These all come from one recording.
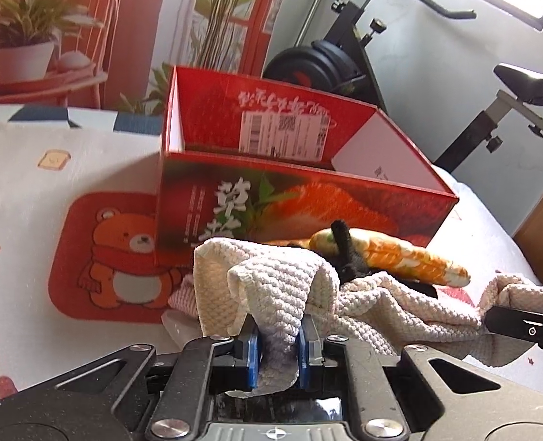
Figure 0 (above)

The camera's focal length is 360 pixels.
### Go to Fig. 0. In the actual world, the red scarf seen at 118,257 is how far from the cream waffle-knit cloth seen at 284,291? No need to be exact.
10 inches.

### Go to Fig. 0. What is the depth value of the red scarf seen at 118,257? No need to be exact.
13 inches.

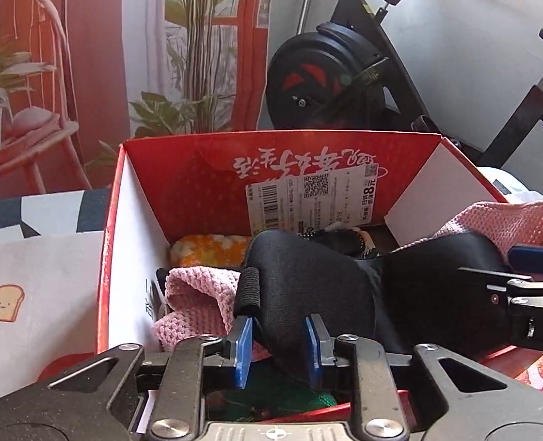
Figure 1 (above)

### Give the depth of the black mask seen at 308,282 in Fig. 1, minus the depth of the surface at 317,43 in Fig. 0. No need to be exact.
-40 inches.

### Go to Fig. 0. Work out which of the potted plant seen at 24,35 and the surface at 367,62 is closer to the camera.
The potted plant seen at 24,35.

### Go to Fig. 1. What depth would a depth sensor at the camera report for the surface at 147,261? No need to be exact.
10 inches.

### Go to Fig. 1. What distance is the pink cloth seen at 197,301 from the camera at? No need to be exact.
8 inches.

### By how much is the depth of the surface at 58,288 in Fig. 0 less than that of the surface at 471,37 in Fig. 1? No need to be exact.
24 inches.

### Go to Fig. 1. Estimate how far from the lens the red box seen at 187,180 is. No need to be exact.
12 inches.

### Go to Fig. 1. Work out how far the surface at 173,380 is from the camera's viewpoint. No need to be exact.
3 inches.

